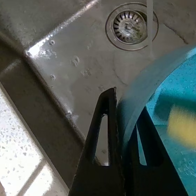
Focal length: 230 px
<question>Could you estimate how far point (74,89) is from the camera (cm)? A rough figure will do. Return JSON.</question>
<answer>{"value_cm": 46}</answer>
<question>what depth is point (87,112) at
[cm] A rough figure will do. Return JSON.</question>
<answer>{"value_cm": 45}</answer>
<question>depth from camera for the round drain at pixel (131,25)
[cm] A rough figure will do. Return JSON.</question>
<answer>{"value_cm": 48}</answer>
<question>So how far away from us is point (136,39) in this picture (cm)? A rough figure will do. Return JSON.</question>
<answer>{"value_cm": 48}</answer>
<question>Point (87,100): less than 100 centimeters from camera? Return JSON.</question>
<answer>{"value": true}</answer>
